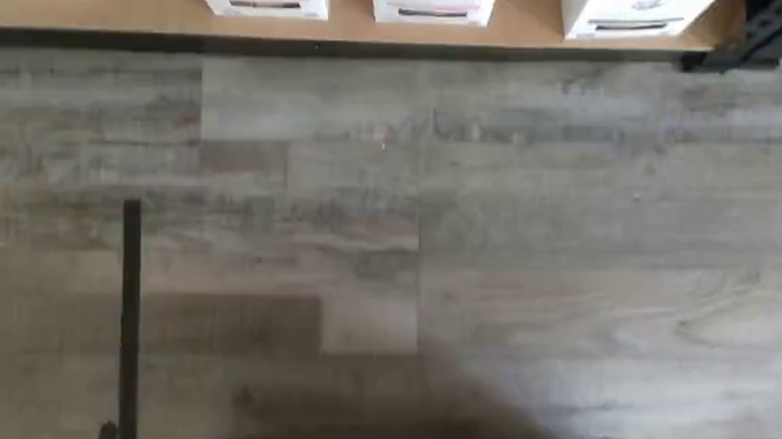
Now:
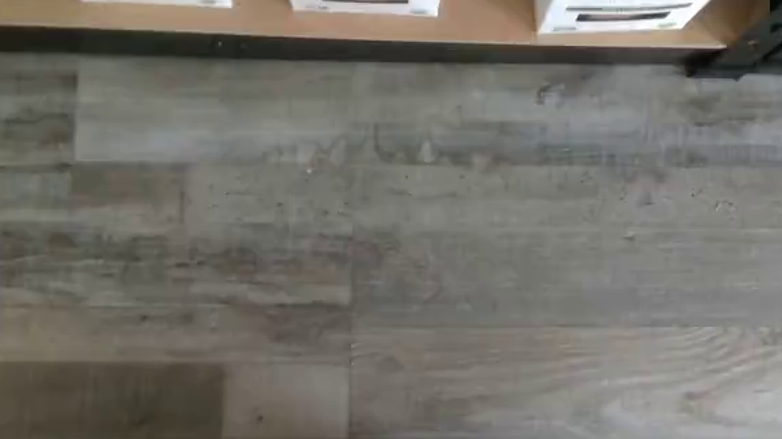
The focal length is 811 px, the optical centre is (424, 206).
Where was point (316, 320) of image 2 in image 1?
[390, 263]
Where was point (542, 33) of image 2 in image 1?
[568, 38]
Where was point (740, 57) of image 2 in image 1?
[724, 57]
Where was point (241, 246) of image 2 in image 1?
[331, 205]
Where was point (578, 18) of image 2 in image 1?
[597, 28]
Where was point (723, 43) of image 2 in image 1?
[710, 46]
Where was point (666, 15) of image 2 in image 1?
[664, 26]
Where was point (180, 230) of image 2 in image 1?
[284, 192]
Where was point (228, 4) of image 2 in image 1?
[326, 17]
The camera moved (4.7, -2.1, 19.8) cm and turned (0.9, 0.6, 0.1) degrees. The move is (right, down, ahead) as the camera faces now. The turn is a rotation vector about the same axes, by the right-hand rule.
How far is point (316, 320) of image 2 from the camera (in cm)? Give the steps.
Same point in image 1: (390, 263)
Lens distortion: small
With the camera's turn undone = (390, 263) rotated by (-0.9, -0.6, -0.1) degrees = (382, 276)
Parallax in x = 382 − 316 = 66 px
Pixels from centre = 382 − 424 = -42 px
Depth = (focal length × move right − pixels from centre × move ahead) / parallax = (811 × 4.7 − (-42) × 19.8) / 66 = (3811.7 − (-831.6)) / 66 = 4643.3 / 66 = 70.4 cm
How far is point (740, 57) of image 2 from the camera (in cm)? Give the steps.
Same point in image 1: (724, 57)
Lens distortion: small
With the camera's turn undone = (724, 57) rotated by (-0.9, -0.6, -0.1) degrees = (713, 70)
Parallax in x = 713 − 740 = -27 px
Pixels from centre = 713 − 424 = 289 px
Depth = (focal length × move right − pixels from centre × move ahead) / parallax = (811 × 4.7 − 289 × 19.8) / (-27) = (3811.7 − 5722.2) / (-27) = -1910.5 / (-27) = 70.8 cm
